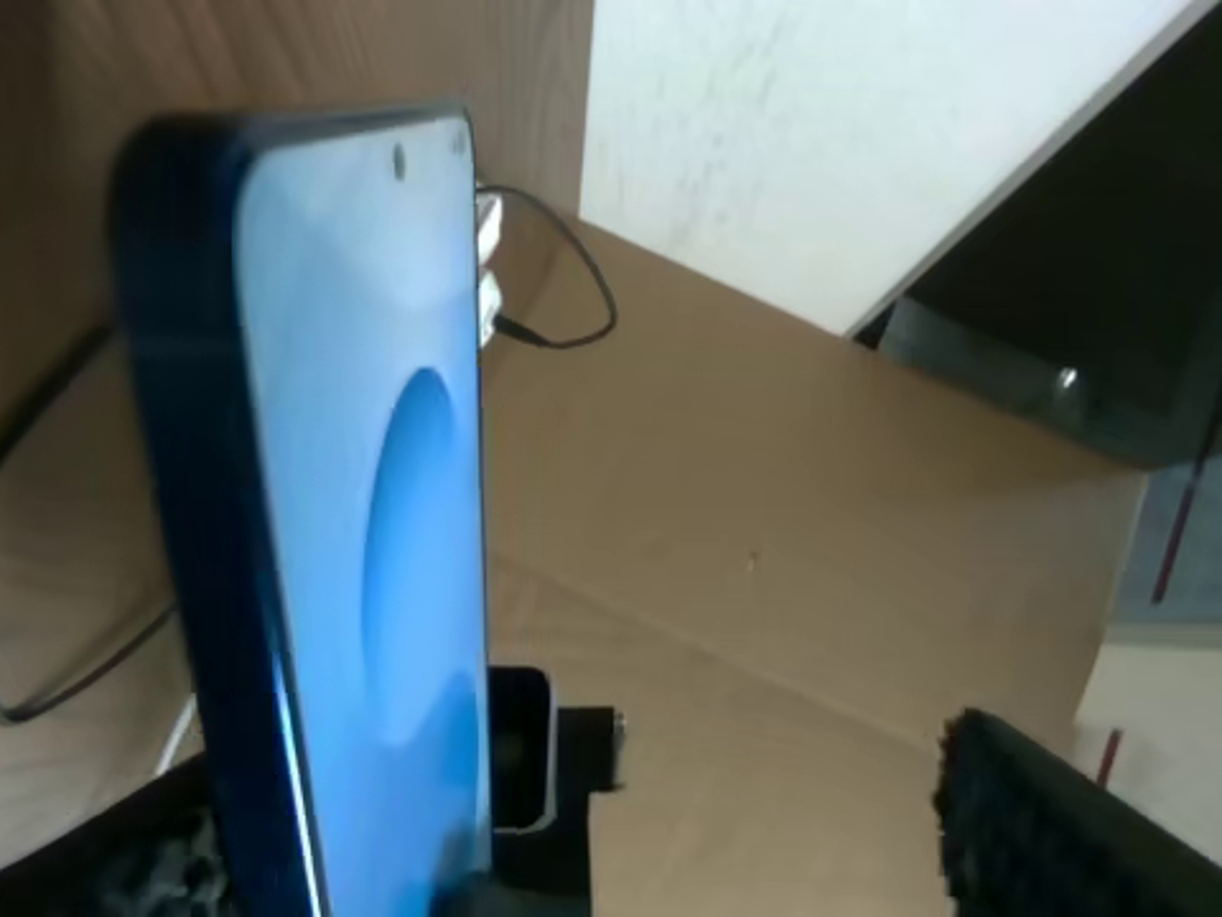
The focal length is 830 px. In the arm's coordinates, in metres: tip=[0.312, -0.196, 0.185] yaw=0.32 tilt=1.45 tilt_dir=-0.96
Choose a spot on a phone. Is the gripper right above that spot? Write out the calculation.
Phone: pixel (357, 510)
Going straight down, the gripper lands at: (394, 649)
Error right in the picture: about 0.020 m (measured in the arm's xy plane; from this camera angle, the point appears left of the landing spot)
Error up in the picture: about 0.018 m
Picture right, in the arm's axes = (cos(yaw), sin(yaw)) = (cos(0.32), sin(0.32)) = (0.949, 0.315)
Picture up, in the arm's axes = (-sin(yaw), cos(yaw)) = (-0.315, 0.949)
Move = error right * picture right + error up * picture up = 0.020 * (0.949, 0.315) + 0.018 * (-0.315, 0.949) = (0.013, 0.023) m
Goal = tip + move = (0.312, -0.196) + (0.013, 0.023) = (0.325, -0.173) m
Length of the move = sqrt(0.013^2 + 0.023^2) = 0.026 m
Lined up (within 0.02 m)? 0.026 >= 0.02, so no
